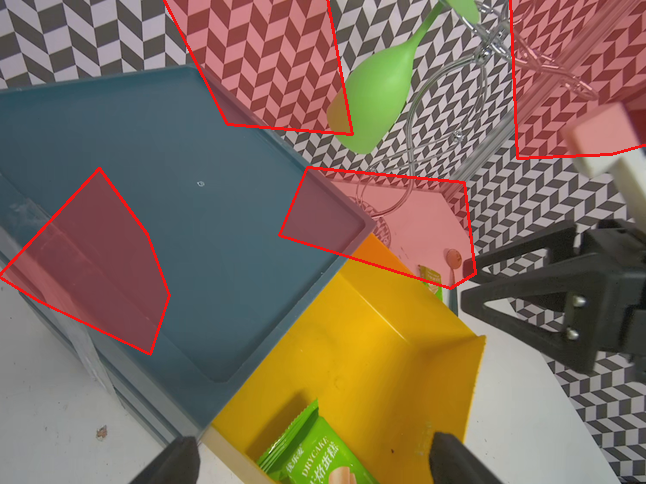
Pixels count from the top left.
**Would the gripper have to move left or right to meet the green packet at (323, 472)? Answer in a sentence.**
From the hand's current position, the green packet at (323, 472) is to the right.

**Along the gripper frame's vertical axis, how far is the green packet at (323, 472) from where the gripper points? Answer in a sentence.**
In the gripper frame, the vertical correction needed to align with the green packet at (323, 472) is 126 millimeters down.

